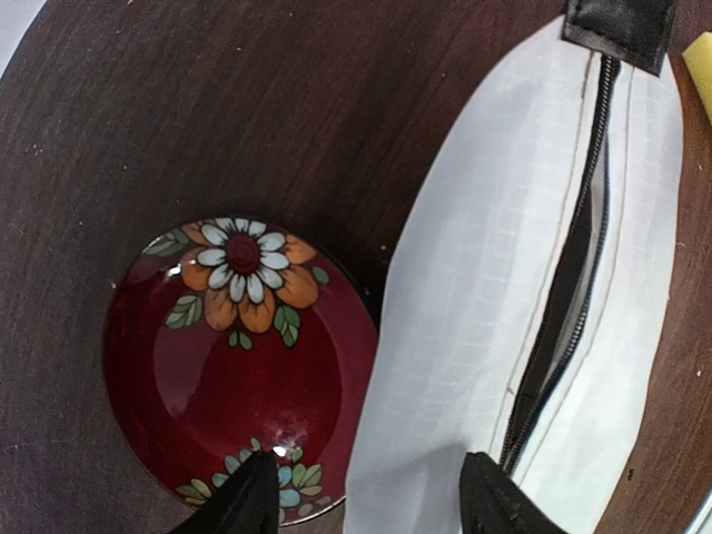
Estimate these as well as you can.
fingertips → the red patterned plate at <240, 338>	10.4 centimetres
